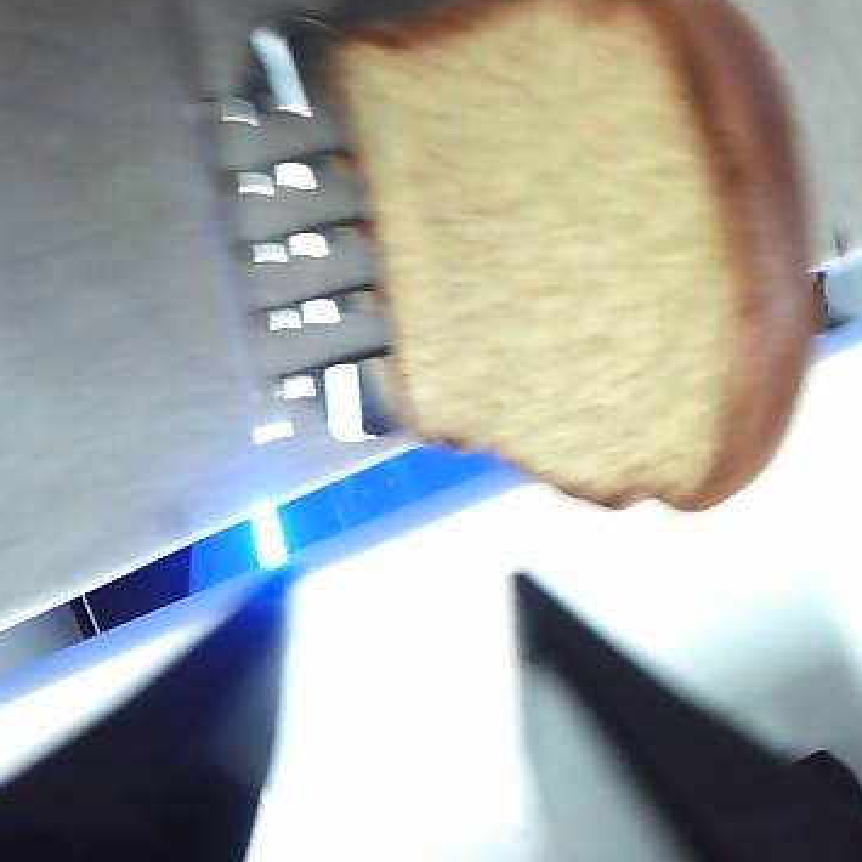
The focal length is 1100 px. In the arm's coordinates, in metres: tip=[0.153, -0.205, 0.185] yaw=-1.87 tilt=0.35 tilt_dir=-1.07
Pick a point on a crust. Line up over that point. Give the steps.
Crust: at (727, 66)
Going straight down, the gripper lands at: (242, 409)
Gap right in the image ≈ 0.063 m
Gap up in the image ≈ 0.072 m
Image right, in the arm's axes = (cos(yaw), sin(yaw)) = (cos(-1.87), sin(-1.87)) = (-0.295, -0.956)
Image up, in the arm's axes = (-sin(yaw), cos(yaw)) = (0.956, -0.295)
Move = gap right × image right + gap up × image up = 0.063 × (-0.295, -0.956) + 0.072 × (0.956, -0.295) = (0.050, -0.081) m
New position = tip + move = (0.153, -0.205) + (0.050, -0.081) = (0.203, -0.286) m
Length of the move = √(0.050² + (-0.081)²) = 0.095 m
Lined up already (within 0.02 m)? 0.095 ≥ 0.02, so no
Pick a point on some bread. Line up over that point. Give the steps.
Bread: at (574, 146)
Going straight down, the gripper lands at: (242, 409)
Gap right in the image ≈ 0.051 m
Gap up in the image ≈ 0.062 m
Image right, in the arm's axes = (cos(yaw), sin(yaw)) = (cos(-1.87), sin(-1.87)) = (-0.295, -0.956)
Image up, in the arm's axes = (-sin(yaw), cos(yaw)) = (0.956, -0.295)
Move = gap right × image right + gap up × image up = 0.051 × (-0.295, -0.956) + 0.062 × (0.956, -0.295) = (0.044, -0.067) m
New position = tip + move = (0.153, -0.205) + (0.044, -0.067) = (0.197, -0.272) m
Length of the move = √(0.044² + (-0.067)²) = 0.080 m
Lined up already (within 0.02 m)? 0.080 ≥ 0.02, so no
